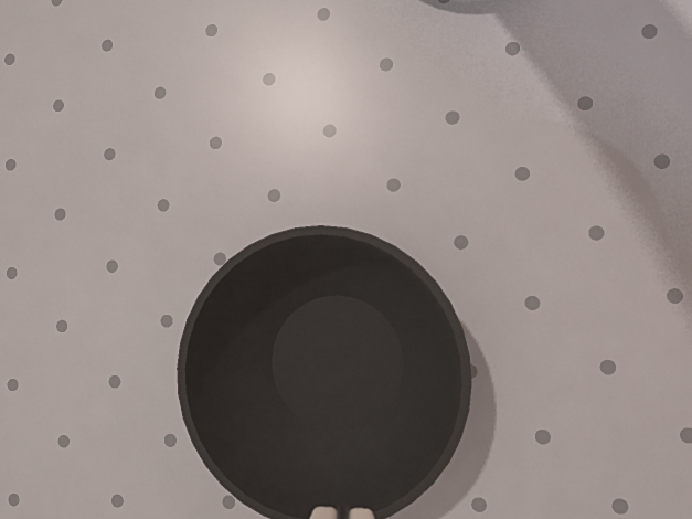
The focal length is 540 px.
Input: How far back from the lens is the spot at x=329, y=250?
A. 19 cm
B. 10 cm
Output: A
Input: What's the z-distance of the bowl at x=323, y=375 from the camera?
A. 148 cm
B. 77 cm
C. 21 cm
D. 40 cm
Output: C
Input: From where the camera sits, does the spot at x=645, y=511 lie nearer than the spot at x=42, y=357?
A. No
B. Yes
Output: B
Input: For this image, determine the depth of the spot at x=444, y=140.
A. 6 cm
B. 21 cm
C. 11 cm
D. 3 cm
Output: B
Input: In the actual world, the spot at x=189, y=480 is how far from the bowl at x=323, y=375?
A. 7 cm
B. 13 cm
C. 4 cm
Output: A
